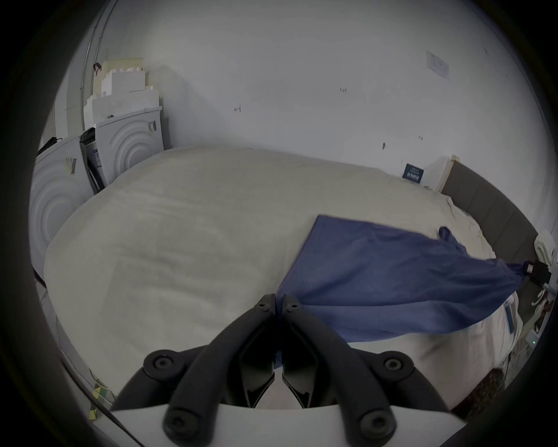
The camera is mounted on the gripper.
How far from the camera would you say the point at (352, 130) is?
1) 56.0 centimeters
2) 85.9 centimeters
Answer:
2
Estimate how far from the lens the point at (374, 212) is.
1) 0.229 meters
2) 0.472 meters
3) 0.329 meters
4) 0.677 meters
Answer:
2
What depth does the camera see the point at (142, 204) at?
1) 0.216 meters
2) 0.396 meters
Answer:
2
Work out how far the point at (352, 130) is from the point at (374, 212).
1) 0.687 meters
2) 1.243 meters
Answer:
1
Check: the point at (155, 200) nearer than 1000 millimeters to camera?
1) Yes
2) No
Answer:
1
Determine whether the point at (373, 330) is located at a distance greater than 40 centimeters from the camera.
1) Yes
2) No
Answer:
2
